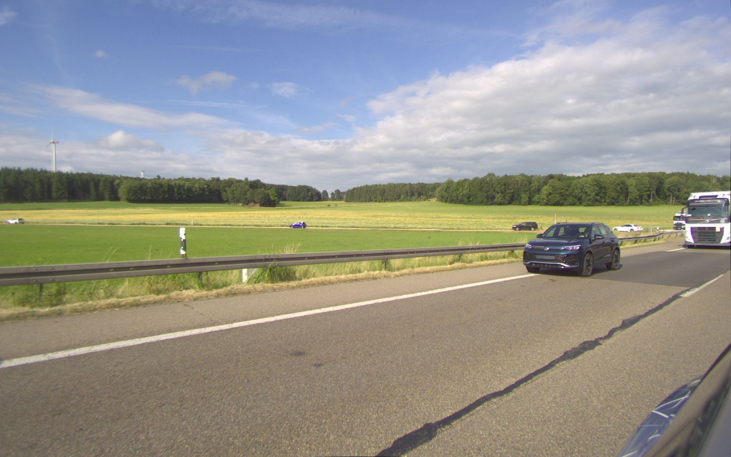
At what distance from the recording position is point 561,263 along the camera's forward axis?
11456 millimetres

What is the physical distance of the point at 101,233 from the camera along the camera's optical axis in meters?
69.3

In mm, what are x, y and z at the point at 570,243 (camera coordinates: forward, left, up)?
(11294, -6273, -546)

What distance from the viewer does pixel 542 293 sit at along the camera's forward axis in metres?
8.35

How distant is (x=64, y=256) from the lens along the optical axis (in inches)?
1294

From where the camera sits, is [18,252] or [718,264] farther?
[18,252]

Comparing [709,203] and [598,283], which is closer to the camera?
[598,283]

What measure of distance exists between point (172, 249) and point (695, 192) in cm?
4636

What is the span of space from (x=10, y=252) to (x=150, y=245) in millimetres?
12510

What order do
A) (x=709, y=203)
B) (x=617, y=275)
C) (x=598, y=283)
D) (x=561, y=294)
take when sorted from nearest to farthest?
(x=561, y=294) < (x=598, y=283) < (x=617, y=275) < (x=709, y=203)

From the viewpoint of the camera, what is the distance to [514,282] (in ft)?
32.7

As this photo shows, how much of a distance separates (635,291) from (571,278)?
7.12 ft

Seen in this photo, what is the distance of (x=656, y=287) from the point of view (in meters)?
9.23

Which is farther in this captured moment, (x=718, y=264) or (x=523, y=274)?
(x=718, y=264)

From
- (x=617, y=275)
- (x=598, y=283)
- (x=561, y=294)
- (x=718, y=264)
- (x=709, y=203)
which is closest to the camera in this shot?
(x=561, y=294)

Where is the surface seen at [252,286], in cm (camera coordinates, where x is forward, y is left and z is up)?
(858, 245, -137)

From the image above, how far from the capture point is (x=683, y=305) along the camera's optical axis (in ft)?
23.0

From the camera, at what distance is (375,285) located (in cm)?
933

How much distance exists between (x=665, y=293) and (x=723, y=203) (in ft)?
81.0

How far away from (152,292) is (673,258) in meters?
21.1

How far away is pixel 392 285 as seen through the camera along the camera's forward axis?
9.46 m

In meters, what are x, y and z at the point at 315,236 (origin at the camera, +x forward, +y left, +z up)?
(64.73, 7.82, -1.99)

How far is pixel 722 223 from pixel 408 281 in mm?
27294
